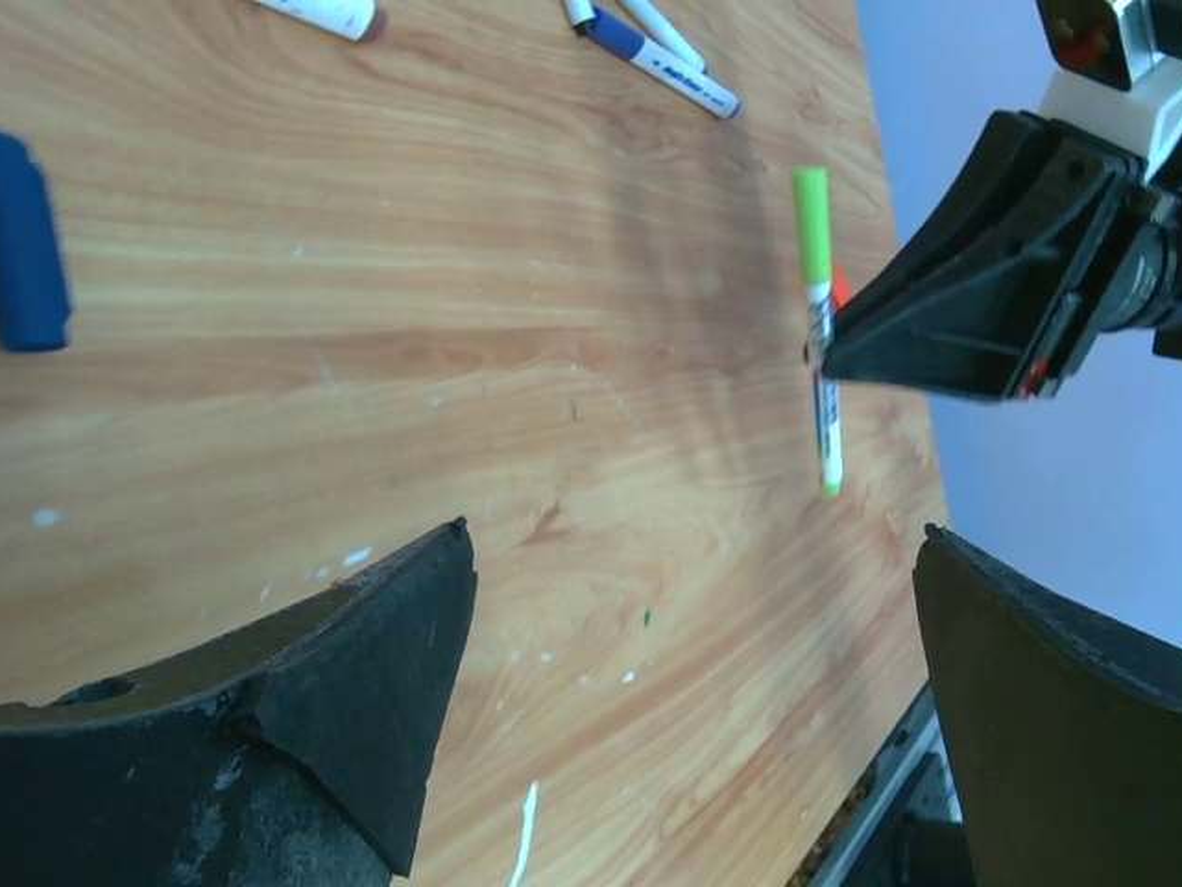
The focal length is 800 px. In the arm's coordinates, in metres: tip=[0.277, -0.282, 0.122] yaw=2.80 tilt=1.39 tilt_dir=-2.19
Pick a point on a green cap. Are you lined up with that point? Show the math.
Green cap: pixel (811, 183)
Going straight down, the gripper lands at: (333, 595)
Gap right in the picture ≈ 0.111 m
Gap up in the picture ≈ 0.165 m
Picture right, in the arm's axes = (cos(yaw), sin(yaw)) = (cos(2.80), sin(2.80)) = (-0.942, 0.335)
Picture up, in the arm's axes = (-sin(yaw), cos(yaw)) = (-0.335, -0.942)
Move = gap right · picture right + gap up · picture up = 0.111 · (-0.942, 0.335) + 0.165 · (-0.335, -0.942) = (-0.160, -0.118) m
Target = tip + move = (0.277, -0.282) + (-0.160, -0.118) = (0.117, -0.400) m
Length of the move = √((-0.160)² + (-0.118)²) = 0.199 m
Lined up (within 0.02 m)? 0.199 ≥ 0.02, so no
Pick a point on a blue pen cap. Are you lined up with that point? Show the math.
Blue pen cap: pixel (0, 180)
Going straight down, the gripper lands at: (333, 595)
Gap right in the picture ≈ -0.091 m
Gap up in the picture ≈ 0.064 m
Picture right, in the arm's axes = (cos(yaw), sin(yaw)) = (cos(2.80), sin(2.80)) = (-0.942, 0.335)
Picture up, in the arm's axes = (-sin(yaw), cos(yaw)) = (-0.335, -0.942)
Move = gap right · picture right + gap up · picture up = -0.091 · (-0.942, 0.335) + 0.064 · (-0.335, -0.942) = (0.064, -0.091) m
Target = tip + move = (0.277, -0.282) + (0.064, -0.091) = (0.341, -0.373) m
Length of the move = √(0.064² + (-0.091)²) = 0.111 m
Lined up (within 0.02 m)? 0.111 ≥ 0.02, so no
